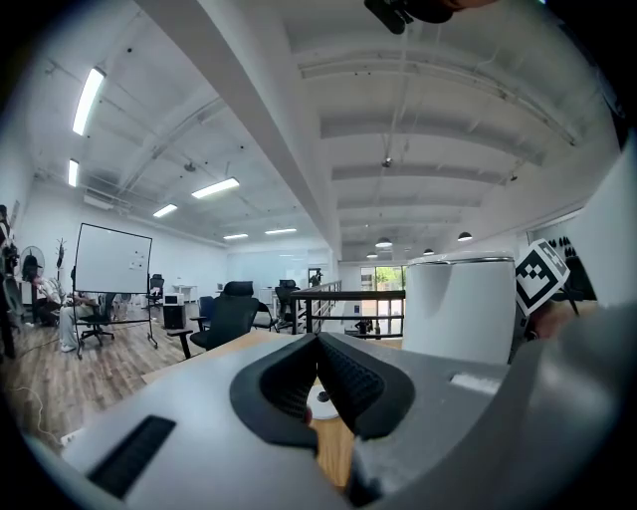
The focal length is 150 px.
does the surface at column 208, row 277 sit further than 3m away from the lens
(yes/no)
yes
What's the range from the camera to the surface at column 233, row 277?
5.97m
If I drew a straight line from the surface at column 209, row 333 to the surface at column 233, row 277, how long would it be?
5.46m
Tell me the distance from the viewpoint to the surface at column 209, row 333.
1.18m
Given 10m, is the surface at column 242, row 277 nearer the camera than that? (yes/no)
yes
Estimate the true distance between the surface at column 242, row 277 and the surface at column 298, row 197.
5.32m
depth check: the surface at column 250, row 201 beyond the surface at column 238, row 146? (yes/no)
yes
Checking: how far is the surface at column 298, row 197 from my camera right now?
1.90m
